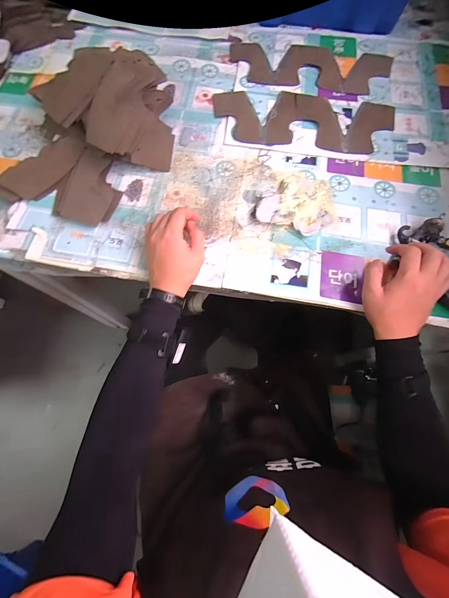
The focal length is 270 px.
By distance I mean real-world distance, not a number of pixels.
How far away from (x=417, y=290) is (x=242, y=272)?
24.9 cm

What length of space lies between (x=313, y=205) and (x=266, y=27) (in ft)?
1.750

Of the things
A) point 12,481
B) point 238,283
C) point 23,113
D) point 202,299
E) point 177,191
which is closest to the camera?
point 238,283

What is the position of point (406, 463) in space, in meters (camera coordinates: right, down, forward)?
(0.258, 0.233, 0.383)

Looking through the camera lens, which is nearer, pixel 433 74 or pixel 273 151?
pixel 273 151

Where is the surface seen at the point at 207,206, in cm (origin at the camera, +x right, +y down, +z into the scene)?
(-3.1, -16.5, 48.5)

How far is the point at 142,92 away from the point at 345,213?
40.6cm

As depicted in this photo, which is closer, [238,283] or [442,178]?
[238,283]

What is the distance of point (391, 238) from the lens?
1.526 ft

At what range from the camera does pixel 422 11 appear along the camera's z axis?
696mm

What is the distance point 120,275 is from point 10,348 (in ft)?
4.140

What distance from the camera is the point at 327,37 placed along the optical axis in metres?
0.637

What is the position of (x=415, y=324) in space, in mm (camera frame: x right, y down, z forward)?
(274, 36, 389)

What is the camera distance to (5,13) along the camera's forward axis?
635mm

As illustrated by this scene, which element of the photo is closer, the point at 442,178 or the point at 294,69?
the point at 442,178

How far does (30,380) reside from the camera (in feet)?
4.443

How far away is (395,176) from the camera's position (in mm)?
510

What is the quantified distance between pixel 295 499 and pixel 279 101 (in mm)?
690

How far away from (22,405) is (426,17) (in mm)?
2022

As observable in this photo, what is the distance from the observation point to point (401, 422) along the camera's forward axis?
0.396 m

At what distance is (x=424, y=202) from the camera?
1.605 feet

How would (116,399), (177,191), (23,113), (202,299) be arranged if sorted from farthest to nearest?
(202,299) → (23,113) → (177,191) → (116,399)

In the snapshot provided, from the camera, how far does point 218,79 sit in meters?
0.595
